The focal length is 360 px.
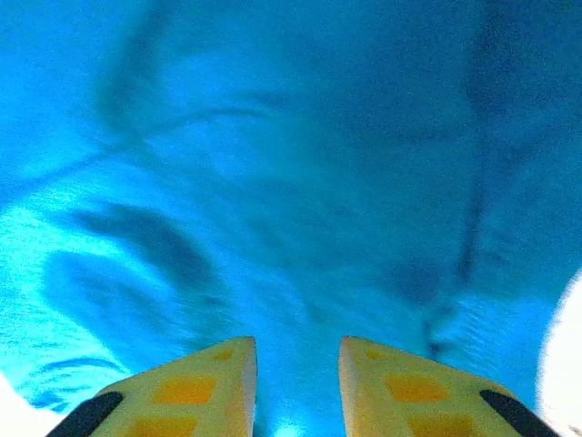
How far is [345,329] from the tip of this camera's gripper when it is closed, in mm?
29

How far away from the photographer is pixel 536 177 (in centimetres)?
8.4

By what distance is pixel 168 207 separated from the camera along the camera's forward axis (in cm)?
10.6

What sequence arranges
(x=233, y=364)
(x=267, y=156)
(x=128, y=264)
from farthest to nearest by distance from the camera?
(x=128, y=264), (x=267, y=156), (x=233, y=364)

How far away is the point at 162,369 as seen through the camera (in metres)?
0.072

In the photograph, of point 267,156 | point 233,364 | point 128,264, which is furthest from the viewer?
point 128,264

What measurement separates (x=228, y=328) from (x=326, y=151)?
71mm

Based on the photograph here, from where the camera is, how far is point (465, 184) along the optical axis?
0.088 meters

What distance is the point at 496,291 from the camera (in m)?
0.098

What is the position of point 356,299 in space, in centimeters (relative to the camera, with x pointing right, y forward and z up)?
(2.0, 11.1, -2.4)

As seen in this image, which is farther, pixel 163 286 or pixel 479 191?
pixel 163 286

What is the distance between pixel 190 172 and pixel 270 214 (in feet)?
0.084

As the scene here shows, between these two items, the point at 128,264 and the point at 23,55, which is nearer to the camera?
the point at 23,55

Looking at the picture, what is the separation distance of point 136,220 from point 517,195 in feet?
0.346

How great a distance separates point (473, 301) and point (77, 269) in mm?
127

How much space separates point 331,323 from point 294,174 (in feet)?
0.171

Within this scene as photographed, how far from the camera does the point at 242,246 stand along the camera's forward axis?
110 mm

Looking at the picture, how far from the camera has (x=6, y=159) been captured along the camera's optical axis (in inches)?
4.17

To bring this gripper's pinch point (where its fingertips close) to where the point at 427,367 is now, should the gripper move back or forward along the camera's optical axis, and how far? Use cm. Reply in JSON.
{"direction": "back", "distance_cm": 2.1}

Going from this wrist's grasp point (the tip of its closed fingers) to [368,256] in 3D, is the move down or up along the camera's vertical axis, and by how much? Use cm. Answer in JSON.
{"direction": "up", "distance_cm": 2.5}

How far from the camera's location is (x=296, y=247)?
107 mm

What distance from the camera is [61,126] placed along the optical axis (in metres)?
0.101

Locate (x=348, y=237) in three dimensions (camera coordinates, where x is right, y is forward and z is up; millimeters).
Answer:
(16, 102, -4)

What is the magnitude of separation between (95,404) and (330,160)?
0.236 ft

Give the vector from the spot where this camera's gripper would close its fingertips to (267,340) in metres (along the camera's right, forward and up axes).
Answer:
(-0.010, 0.032, -0.007)

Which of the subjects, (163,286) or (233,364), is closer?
(233,364)

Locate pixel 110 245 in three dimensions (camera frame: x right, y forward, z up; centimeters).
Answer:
(-5.8, 11.3, -0.7)
